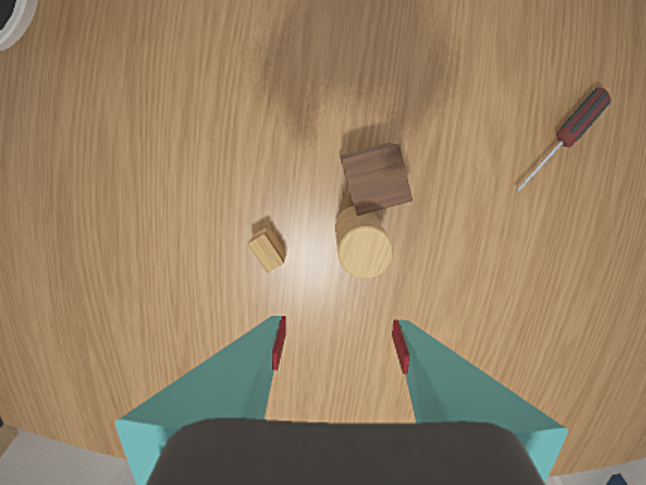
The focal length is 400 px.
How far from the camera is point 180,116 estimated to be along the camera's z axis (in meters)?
0.306

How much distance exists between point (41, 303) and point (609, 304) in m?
0.629

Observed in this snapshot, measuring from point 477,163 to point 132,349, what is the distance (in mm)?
379

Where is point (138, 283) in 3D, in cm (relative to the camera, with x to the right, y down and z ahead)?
(-17.6, 3.7, 34.8)

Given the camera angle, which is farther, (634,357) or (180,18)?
(634,357)

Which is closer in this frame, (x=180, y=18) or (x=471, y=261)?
(x=180, y=18)

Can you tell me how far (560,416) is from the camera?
0.401 metres

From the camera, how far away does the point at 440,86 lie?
0.299m

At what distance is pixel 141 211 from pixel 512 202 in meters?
0.331

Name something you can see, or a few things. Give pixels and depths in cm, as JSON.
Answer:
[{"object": "cylinder", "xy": [362, 244], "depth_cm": 26.3}, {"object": "block", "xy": [376, 178], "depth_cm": 27.9}, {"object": "screwdriver", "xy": [576, 124], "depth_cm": 28.6}]

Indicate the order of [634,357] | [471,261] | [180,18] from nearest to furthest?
[180,18]
[471,261]
[634,357]

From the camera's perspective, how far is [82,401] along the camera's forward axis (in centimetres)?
39.1

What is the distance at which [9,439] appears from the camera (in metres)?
1.534

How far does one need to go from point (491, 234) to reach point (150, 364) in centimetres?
36.1

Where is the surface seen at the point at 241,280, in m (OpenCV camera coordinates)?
(-0.073, 0.033, 0.347)

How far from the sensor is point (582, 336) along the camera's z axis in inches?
14.44

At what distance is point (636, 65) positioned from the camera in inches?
11.11

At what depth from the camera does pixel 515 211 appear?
0.328 metres
